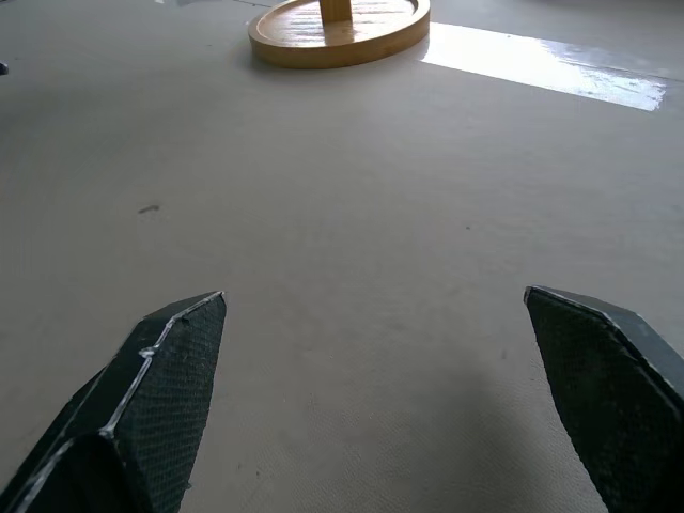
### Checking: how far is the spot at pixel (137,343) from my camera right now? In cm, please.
About 7.0 centimeters.

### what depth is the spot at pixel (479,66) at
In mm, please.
About 232 millimeters.

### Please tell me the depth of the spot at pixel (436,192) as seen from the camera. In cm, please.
About 16.2 centimeters.

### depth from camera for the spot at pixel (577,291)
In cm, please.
About 12.1 centimeters.

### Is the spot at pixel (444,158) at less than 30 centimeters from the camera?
Yes.

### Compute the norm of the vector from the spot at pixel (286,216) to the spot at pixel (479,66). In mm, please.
About 150 millimeters.

